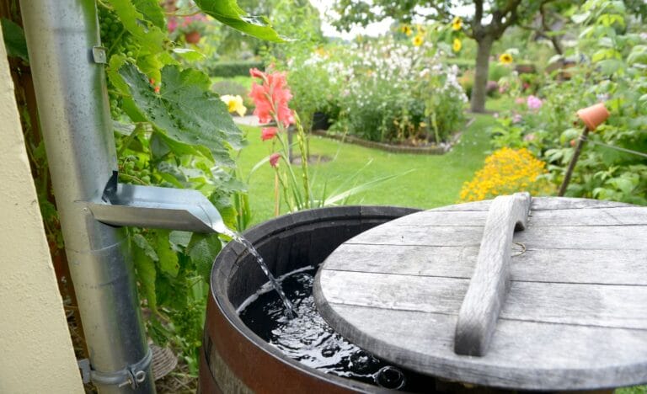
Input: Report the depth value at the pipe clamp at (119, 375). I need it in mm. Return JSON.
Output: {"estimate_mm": 1201}
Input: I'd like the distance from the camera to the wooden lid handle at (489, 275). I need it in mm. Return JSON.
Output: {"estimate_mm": 1016}
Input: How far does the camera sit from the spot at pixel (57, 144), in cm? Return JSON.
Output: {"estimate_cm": 106.6}
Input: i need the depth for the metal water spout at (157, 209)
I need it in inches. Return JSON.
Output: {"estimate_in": 42.1}
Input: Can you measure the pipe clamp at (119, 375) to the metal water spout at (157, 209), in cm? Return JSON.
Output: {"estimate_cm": 32.8}
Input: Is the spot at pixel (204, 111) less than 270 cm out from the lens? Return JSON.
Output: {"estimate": true}
